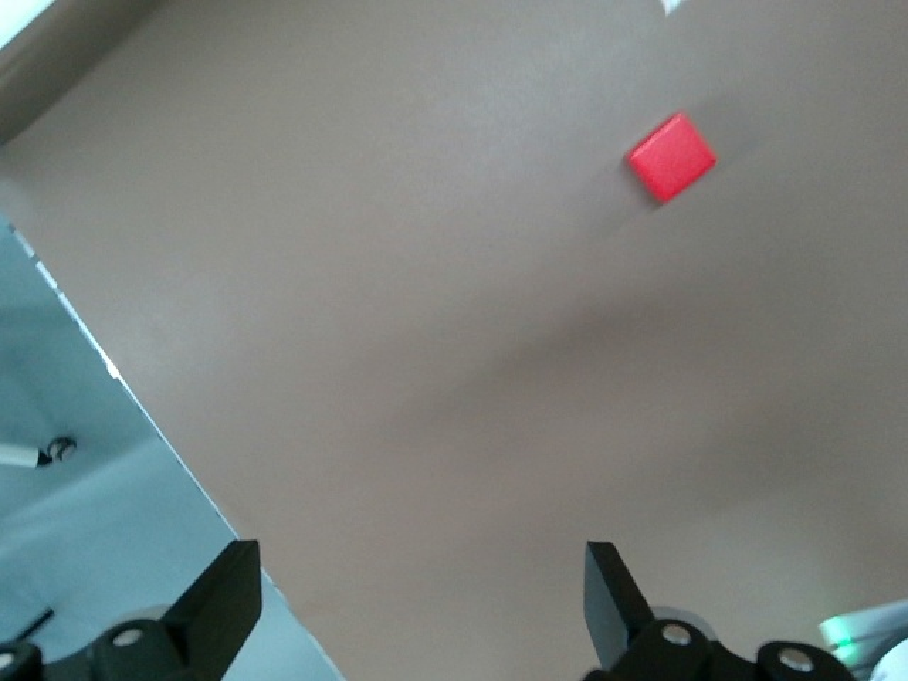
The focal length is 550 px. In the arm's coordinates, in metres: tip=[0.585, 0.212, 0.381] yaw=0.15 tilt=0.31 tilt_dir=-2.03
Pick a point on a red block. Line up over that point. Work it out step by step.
Red block: at (673, 156)
Going straight down, the gripper lands at: (519, 276)
Offset right in the image ≈ 0.121 m
Offset up in the image ≈ 0.106 m
Image right, in the arm's axes = (cos(yaw), sin(yaw)) = (cos(0.15), sin(0.15)) = (0.989, 0.149)
Image up, in the arm's axes = (-sin(yaw), cos(yaw)) = (-0.149, 0.989)
Move = offset right * image right + offset up * image up = 0.121 * (0.989, 0.149) + 0.106 * (-0.149, 0.989) = (0.104, 0.123) m
New position = tip + move = (0.585, 0.212) + (0.104, 0.123) = (0.689, 0.335) m
Distance to move = sqrt(0.104^2 + 0.123^2) = 0.161 m
Lined up to begin with (within 0.02 m)? 0.161 >= 0.02, so no
